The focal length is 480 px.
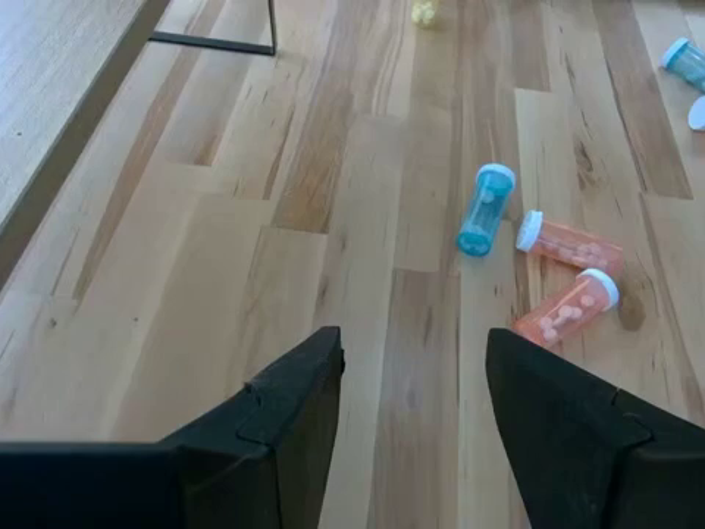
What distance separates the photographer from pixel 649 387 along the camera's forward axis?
26.7 cm

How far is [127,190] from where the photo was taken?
1.082ft

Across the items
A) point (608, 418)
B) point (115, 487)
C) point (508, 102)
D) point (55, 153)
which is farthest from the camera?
point (508, 102)

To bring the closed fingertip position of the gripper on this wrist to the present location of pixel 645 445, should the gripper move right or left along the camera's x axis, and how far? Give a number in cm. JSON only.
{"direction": "right", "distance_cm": 2.0}

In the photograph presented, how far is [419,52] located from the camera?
417 mm

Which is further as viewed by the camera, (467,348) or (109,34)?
(467,348)

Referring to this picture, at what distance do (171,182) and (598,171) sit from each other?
0.31m

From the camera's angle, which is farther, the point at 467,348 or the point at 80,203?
the point at 80,203

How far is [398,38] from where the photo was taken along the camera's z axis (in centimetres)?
42.4

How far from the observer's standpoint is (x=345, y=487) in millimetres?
239

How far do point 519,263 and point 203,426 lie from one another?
27.8cm

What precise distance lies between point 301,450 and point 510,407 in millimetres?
44

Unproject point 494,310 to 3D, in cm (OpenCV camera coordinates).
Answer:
(8.8, 2.9, 29.1)

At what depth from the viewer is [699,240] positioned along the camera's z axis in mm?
321

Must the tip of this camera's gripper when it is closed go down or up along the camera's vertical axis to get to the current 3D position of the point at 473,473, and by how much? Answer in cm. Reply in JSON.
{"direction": "down", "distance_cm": 8.9}

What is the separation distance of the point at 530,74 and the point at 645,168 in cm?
12.7

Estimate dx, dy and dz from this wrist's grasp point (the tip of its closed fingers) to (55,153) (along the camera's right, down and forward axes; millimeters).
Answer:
(-110, -55, 45)

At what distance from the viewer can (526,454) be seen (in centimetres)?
8.4

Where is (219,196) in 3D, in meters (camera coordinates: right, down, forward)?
(-0.090, -0.046, 0.329)

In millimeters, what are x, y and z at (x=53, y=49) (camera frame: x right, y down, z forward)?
(-107, -77, 176)

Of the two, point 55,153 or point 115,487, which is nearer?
point 115,487

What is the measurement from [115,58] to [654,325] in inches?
12.56

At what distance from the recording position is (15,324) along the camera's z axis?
27.9 cm

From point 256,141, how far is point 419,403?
0.722 feet

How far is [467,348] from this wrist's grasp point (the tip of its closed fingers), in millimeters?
179

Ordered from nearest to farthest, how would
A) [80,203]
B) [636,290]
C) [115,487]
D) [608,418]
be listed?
1. [115,487]
2. [608,418]
3. [636,290]
4. [80,203]

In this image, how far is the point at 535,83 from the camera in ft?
1.32
